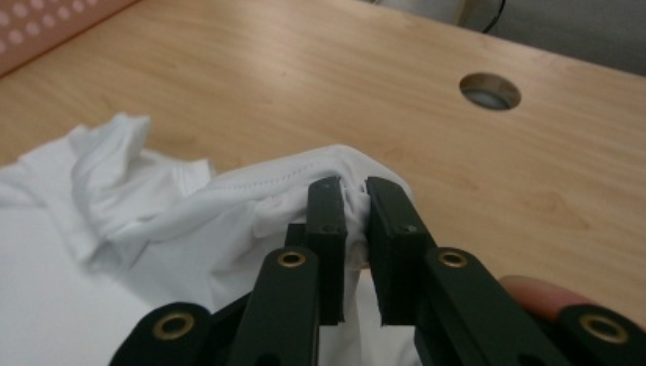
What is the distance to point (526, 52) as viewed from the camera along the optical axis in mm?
313

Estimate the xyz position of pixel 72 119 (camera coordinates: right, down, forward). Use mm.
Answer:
(-188, -48, 255)

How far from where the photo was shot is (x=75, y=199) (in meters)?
0.203

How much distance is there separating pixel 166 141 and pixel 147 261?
0.338 ft

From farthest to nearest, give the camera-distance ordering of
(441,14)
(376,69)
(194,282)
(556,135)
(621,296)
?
(441,14), (376,69), (556,135), (621,296), (194,282)

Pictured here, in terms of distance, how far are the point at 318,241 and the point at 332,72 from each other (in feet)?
0.794

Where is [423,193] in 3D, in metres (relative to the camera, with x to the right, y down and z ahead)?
(0.064, 0.007, 0.218)

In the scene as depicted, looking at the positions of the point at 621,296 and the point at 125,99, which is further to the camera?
the point at 125,99

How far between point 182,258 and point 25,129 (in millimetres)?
189

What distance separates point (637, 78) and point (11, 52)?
52.8 cm

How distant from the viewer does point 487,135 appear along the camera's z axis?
0.249 m

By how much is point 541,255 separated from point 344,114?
0.159m

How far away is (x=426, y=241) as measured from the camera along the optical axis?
0.074m

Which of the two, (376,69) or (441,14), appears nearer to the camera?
(376,69)

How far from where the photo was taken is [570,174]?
8.97 inches

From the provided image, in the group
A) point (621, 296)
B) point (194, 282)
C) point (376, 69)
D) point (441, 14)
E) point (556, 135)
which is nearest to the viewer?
point (194, 282)

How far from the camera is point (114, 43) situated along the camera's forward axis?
1.036 ft

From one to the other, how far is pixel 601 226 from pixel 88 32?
1.468 ft

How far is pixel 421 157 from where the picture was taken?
9.28 inches

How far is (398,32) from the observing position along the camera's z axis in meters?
0.331

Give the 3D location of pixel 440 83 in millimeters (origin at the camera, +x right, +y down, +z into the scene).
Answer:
(98, -83, 284)

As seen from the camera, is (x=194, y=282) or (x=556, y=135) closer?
(x=194, y=282)

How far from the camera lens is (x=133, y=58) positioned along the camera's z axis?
302mm
